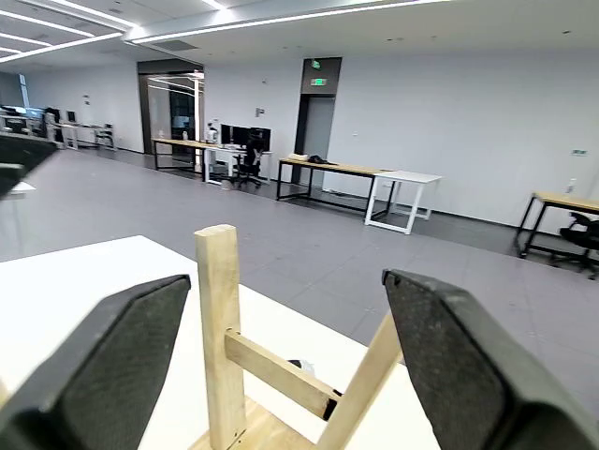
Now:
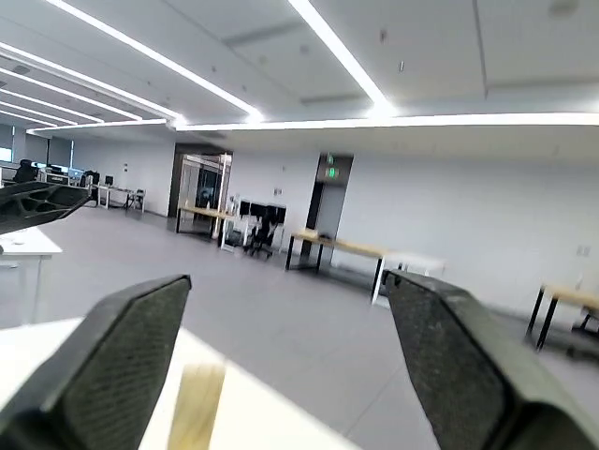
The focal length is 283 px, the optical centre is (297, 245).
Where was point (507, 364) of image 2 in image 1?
on the gripper
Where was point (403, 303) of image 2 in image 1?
on the gripper
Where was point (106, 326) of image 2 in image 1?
on the gripper
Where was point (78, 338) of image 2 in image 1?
on the gripper
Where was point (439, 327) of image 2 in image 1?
on the gripper
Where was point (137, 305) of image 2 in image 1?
on the gripper
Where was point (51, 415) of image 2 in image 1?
on the gripper
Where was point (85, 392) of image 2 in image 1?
on the gripper
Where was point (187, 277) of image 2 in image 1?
on the gripper
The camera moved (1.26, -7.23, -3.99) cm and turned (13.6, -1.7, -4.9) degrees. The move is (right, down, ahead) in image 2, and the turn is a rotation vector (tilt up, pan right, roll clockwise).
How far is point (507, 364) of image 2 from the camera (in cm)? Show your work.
Match in image 1: it moves with the camera, so can't triangulate
Estimated depth: about 5.4 cm
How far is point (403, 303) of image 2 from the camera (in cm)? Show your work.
Match in image 1: it moves with the camera, so can't triangulate
Estimated depth: about 8.5 cm
